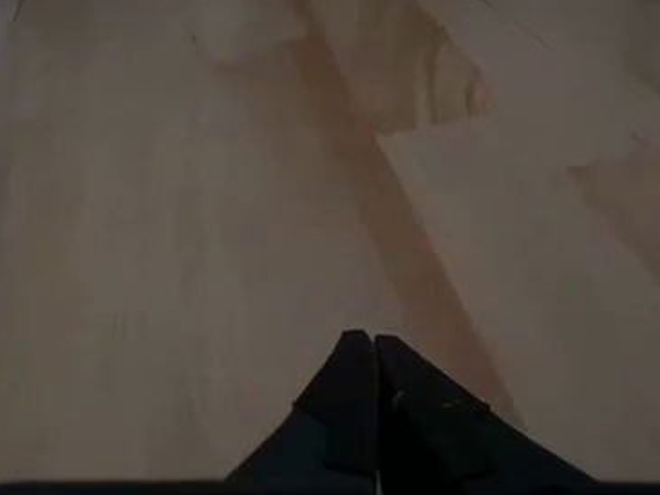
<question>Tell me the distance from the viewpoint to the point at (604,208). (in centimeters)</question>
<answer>It's roughly 16 cm from the lens.</answer>
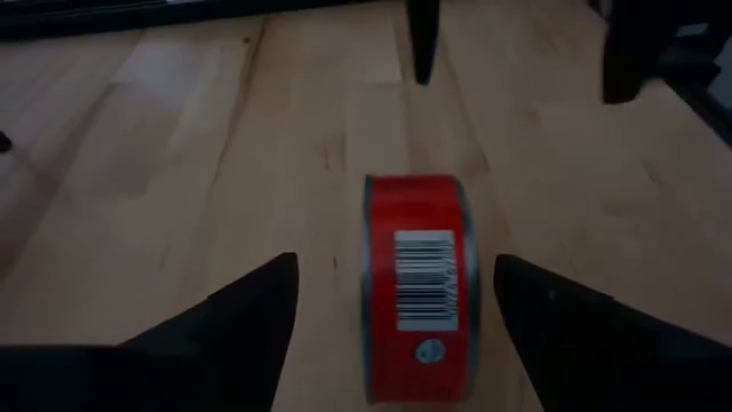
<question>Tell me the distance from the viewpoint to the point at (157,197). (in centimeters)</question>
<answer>It's roughly 25 cm from the lens.</answer>
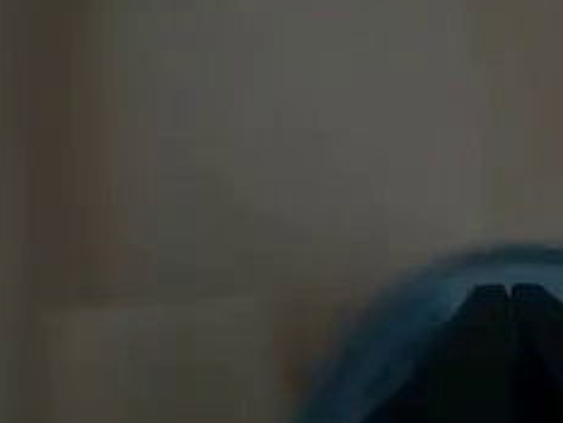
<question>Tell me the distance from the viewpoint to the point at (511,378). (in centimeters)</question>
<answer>It's roughly 7 cm from the lens.</answer>
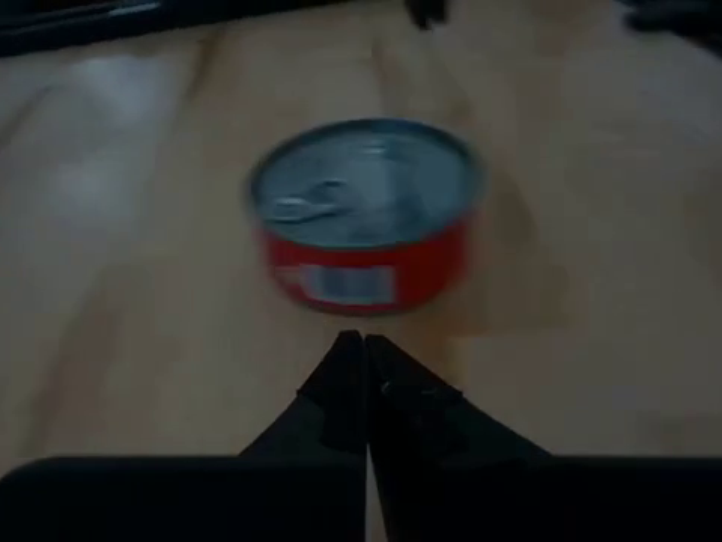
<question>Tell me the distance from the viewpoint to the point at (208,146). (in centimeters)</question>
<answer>It's roughly 28 cm from the lens.</answer>
